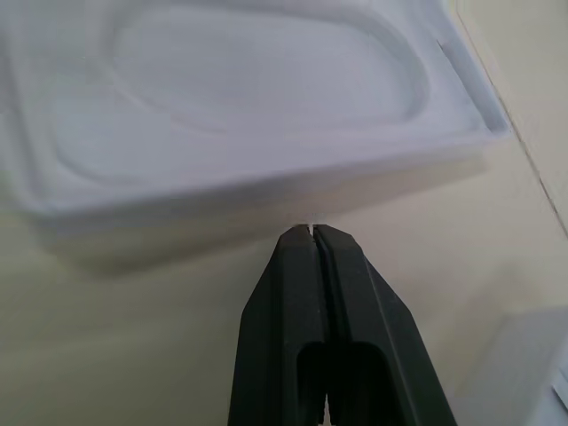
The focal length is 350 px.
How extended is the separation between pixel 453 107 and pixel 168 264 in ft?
0.47

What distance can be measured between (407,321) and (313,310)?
0.057 ft

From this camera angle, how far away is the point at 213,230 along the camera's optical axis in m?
0.09

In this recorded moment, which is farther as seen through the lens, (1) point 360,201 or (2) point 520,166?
(2) point 520,166

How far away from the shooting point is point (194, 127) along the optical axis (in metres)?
0.10

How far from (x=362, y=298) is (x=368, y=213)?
5.9cm

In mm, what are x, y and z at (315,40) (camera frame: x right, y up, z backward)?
(15, 70, -141)

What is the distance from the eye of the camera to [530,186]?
19.3 cm

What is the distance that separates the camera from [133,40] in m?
0.10

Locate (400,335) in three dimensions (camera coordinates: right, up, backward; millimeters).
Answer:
(21, -21, -61)

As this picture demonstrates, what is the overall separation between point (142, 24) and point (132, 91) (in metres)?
0.02

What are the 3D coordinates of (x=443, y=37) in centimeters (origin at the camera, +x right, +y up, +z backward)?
(8.5, 9.1, -18.2)

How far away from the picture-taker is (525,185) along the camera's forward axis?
0.626ft

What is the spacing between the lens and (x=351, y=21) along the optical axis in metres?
0.15

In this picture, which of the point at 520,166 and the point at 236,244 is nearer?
the point at 236,244

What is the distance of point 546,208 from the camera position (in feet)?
0.64

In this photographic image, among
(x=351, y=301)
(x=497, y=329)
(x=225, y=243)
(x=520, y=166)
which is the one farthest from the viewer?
(x=520, y=166)

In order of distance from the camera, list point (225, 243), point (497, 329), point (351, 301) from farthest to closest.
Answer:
point (497, 329) > point (225, 243) > point (351, 301)

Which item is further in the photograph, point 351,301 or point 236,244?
point 236,244

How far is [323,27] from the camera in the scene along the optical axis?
145 mm

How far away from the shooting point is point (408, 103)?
0.15m

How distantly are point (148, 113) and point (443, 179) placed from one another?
12.7cm

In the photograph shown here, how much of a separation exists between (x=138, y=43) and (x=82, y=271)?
6.4cm
